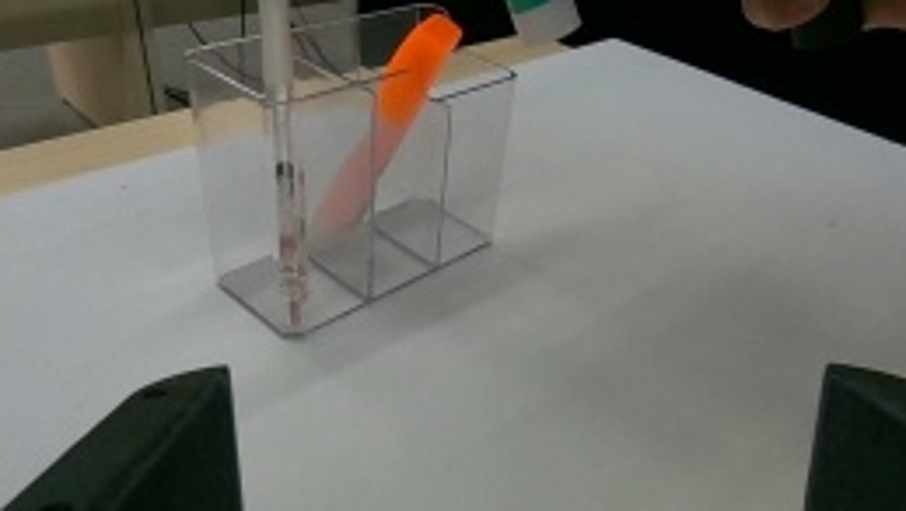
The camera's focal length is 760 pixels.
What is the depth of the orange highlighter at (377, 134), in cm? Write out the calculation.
Real span: about 9.6 cm
Endpoints: (323, 236), (443, 14)
Apparent span = sqrt((443 - 323)^2 + (236 - 14)^2) = 252 px
Distance from the camera = focal length * real span / apparent span = 760 * 9.6 / 252 = 29.0 cm
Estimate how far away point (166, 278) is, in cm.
33.6
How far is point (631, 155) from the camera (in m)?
0.48
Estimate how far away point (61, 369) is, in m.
0.28
